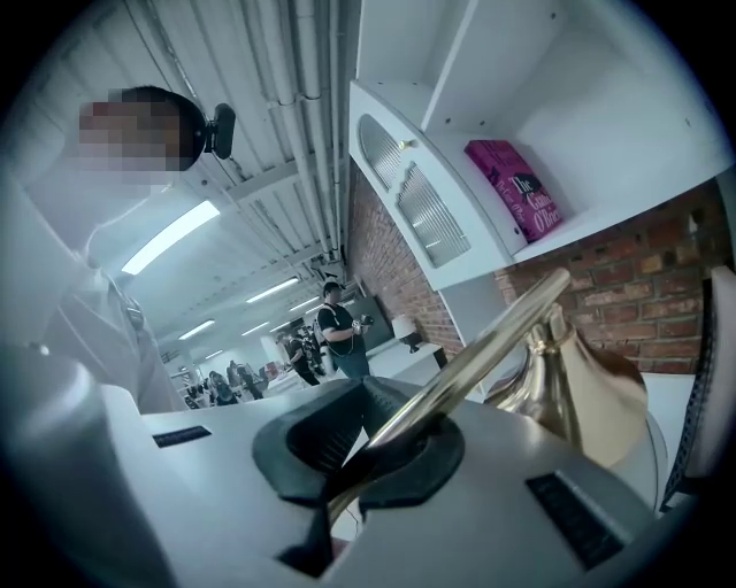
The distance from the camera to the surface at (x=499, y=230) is 26.5 cm.
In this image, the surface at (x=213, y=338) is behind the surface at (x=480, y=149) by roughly 266.5 cm.
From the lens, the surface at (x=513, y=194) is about 25.3 cm away.
